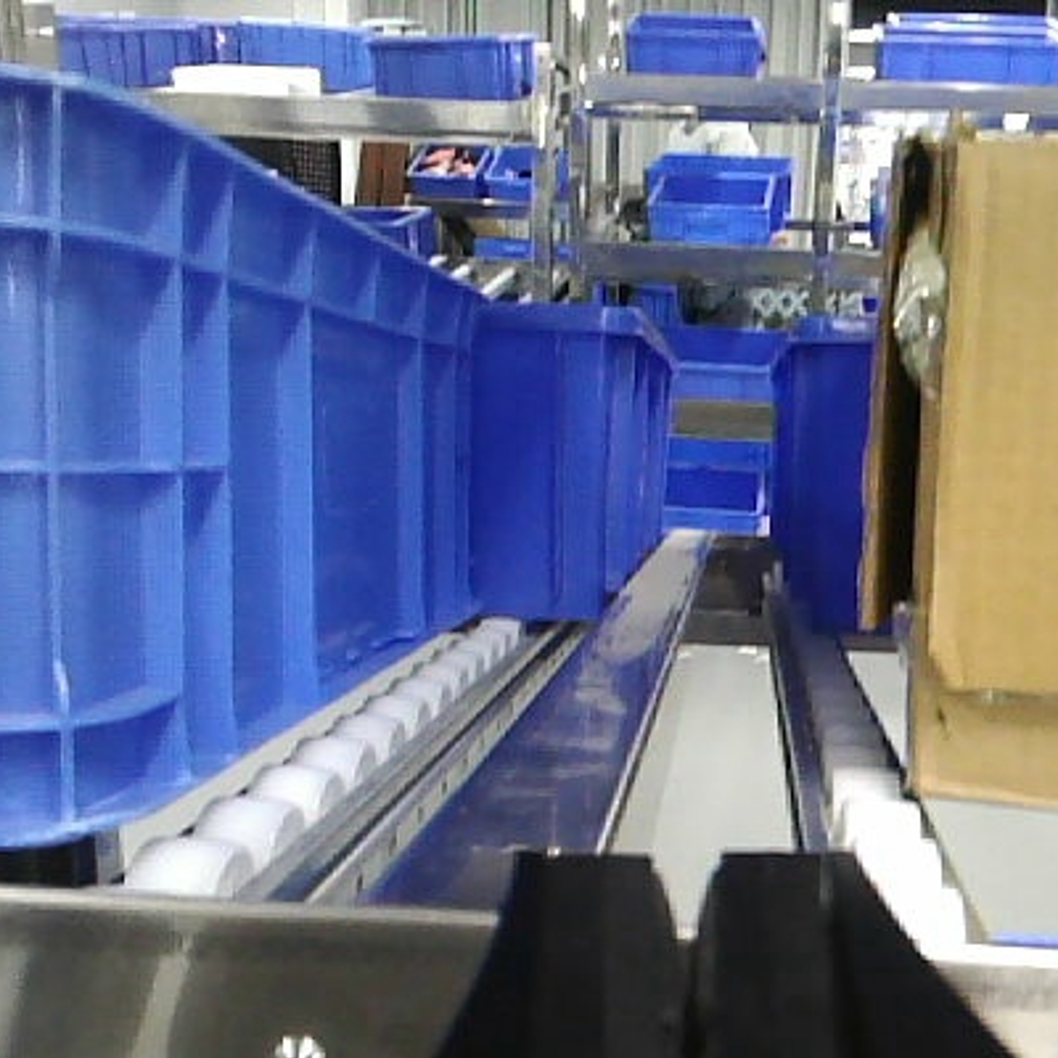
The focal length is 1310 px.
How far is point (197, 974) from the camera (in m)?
0.232
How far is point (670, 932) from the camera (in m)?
0.103
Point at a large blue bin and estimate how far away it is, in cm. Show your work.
Location: (569, 450)
Edges: (565, 618), (575, 304)
Size in the image = √((575 - 565)² + (618 - 304)²) = 314 px
Physical size ≈ 17.2 cm
Distance from the camera = focal length × physical size / size in the image = 1310 × 17.2 / 314 = 71.8 cm
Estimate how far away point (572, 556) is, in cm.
72.9
